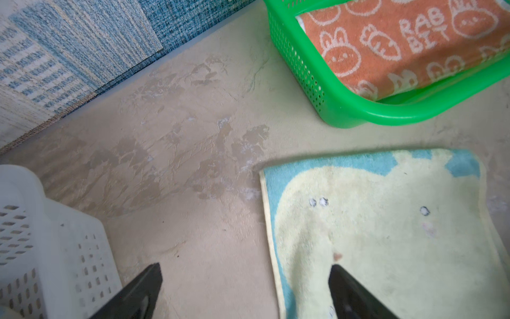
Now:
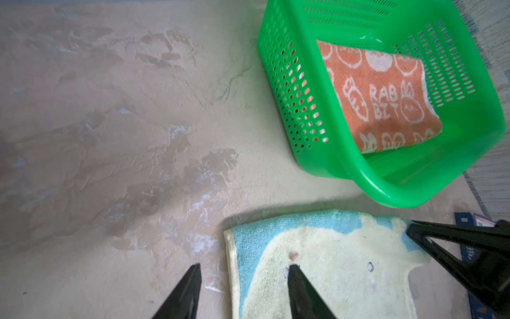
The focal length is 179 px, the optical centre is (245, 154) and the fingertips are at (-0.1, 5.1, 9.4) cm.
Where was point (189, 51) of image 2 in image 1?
[222, 66]
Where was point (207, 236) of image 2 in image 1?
[254, 188]
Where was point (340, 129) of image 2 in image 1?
[326, 79]
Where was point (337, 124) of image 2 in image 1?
[322, 76]
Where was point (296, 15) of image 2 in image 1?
[274, 8]
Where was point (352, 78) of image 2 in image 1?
[372, 24]
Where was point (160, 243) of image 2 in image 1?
[224, 194]
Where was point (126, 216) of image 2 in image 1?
[202, 180]
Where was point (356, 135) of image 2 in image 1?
[383, 77]
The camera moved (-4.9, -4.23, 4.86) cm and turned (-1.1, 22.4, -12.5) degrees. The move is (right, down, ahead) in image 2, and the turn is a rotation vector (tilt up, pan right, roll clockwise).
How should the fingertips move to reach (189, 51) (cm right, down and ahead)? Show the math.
Same point in image 1: (222, 66)
Lens distortion: small, but non-square pixels can throw off triangulation
Estimated depth ~ 20.1 cm
Right of the camera ~ -6.2 cm
Down from the camera ~ -10.7 cm
From the fingertips = (right, down, depth) - fingertips = (-6.2, -10.7, 20.1) - (-0.1, 5.1, 9.4) = (-6.1, -15.8, 10.7) cm
Between the fingers? no
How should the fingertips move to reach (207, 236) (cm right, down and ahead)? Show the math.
Same point in image 1: (254, 188)
Lens distortion: small
Without the rotation = (254, 188) rotated by (1.1, -22.4, 12.5) degrees = (174, 180)
Shift in y = 180 - 236 = -56 px
Pixels from centre = 180 - 154 = 26 px
Depth = (focal length * move down - pixels from centre * move ahead) / shift = (179 * (-4.23) - 26 * 4.86) / (-56) = (-757.17 - 126.36) / (-56) = -883.53 / (-56) = 15.8 cm
Right of the camera ~ -3.3 cm
Down from the camera ~ 6.8 cm
From the fingertips = (right, down, depth) - fingertips = (-3.3, 6.8, 15.8) - (-0.1, 5.1, 9.4) = (-3.2, 1.7, 6.4) cm
Between the fingers? no
